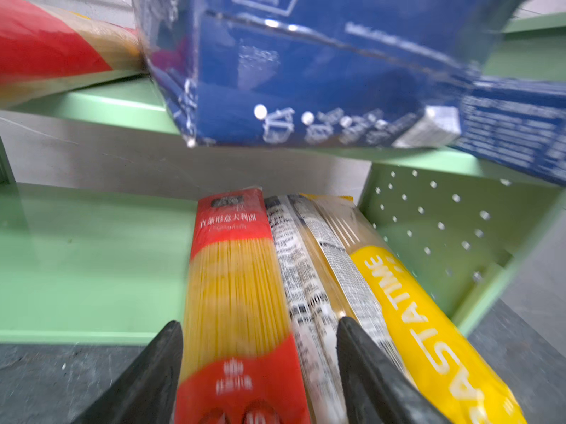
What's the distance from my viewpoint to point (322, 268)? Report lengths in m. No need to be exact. 0.21m.
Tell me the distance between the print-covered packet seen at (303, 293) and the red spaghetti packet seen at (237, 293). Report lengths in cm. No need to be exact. 5cm.
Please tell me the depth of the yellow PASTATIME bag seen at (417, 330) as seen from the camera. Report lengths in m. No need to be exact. 0.18m.
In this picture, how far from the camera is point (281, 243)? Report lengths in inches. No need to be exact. 10in.
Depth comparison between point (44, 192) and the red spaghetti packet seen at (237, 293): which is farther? Point (44, 192).
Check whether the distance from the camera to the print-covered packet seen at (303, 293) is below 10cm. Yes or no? No.
